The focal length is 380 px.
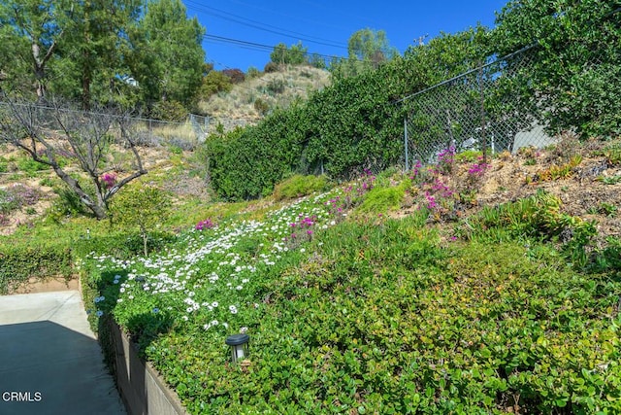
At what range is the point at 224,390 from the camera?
2.30 meters

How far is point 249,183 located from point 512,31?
842 centimetres

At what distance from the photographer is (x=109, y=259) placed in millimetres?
6465

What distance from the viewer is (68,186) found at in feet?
41.5

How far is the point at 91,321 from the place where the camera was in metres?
5.75

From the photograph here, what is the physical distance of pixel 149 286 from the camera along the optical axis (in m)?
4.70

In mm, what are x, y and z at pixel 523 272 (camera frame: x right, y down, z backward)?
(1464, 447, -2607)

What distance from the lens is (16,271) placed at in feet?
25.9

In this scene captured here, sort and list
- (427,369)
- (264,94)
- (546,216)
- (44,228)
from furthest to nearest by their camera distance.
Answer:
(264,94), (44,228), (546,216), (427,369)

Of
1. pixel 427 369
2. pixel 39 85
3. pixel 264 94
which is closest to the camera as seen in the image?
pixel 427 369

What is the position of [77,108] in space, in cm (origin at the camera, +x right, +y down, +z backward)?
(-1028, -436, -1670)

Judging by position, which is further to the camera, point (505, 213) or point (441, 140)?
point (441, 140)

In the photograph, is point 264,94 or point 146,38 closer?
point 146,38

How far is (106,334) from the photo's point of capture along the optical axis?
4645mm

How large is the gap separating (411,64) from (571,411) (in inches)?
240

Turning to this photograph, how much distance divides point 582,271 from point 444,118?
3.94 meters

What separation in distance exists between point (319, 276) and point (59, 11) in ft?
67.1

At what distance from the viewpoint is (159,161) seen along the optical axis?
17.5m

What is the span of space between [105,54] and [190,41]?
6.43 meters

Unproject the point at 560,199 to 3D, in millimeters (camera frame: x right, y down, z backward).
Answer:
(2273, -71, -3451)

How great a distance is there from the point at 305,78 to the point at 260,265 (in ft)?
110

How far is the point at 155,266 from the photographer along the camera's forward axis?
567 centimetres

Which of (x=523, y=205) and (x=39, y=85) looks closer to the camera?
(x=523, y=205)
